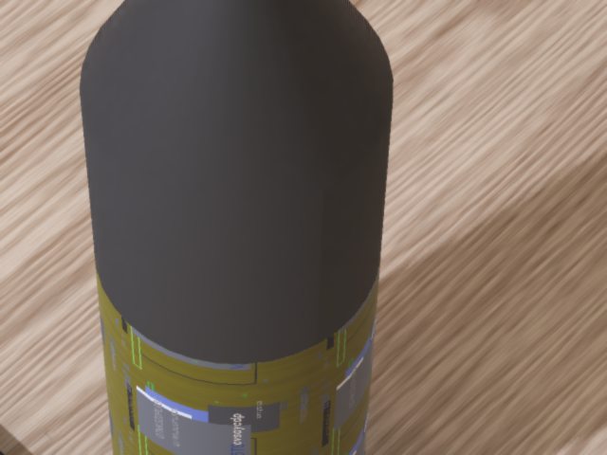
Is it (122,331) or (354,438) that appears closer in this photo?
(122,331)

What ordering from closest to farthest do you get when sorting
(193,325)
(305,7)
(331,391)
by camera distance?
(305,7), (193,325), (331,391)

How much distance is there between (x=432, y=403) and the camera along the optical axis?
2.875 feet

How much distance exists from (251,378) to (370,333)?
0.168 feet

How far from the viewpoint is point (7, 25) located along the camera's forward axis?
0.978 metres

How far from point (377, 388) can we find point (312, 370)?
16.6 centimetres

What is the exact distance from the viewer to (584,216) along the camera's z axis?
3.042ft

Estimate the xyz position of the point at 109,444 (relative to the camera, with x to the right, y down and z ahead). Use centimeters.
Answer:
(-7.1, 7.9, 86.4)

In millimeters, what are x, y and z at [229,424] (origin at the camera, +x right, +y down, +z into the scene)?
(-23, 61, 730)

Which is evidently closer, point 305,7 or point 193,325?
point 305,7

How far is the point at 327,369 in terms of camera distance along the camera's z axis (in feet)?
2.371

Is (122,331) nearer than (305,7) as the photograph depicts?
No

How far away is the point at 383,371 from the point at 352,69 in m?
0.261

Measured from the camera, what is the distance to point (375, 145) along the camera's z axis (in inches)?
25.68

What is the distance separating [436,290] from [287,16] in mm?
302

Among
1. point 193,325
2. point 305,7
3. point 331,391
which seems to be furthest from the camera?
point 331,391

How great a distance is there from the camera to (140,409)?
74.6 cm

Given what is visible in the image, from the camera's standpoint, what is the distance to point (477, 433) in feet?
2.851

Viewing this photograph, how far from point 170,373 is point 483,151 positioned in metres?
0.266

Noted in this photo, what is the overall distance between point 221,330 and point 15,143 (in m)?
0.278

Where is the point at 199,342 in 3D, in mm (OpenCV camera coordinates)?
(-30, 34, 695)

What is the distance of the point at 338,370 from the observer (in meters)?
0.729

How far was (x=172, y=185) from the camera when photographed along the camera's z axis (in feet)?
2.095
